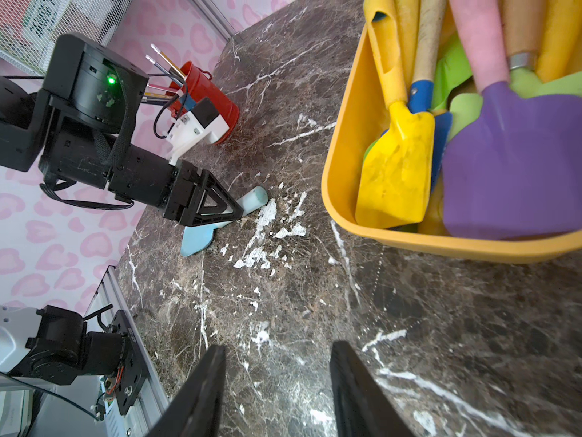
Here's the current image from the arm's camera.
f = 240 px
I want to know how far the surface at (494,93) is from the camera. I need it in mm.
Around 175 mm.
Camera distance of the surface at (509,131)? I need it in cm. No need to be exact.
Maybe 17 cm.
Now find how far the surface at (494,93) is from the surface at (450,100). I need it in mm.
Around 37 mm.
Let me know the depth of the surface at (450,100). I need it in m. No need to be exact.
Somewhere near 0.21 m.
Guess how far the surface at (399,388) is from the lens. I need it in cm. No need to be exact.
Close to 18 cm.
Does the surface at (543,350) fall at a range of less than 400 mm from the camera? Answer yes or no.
yes
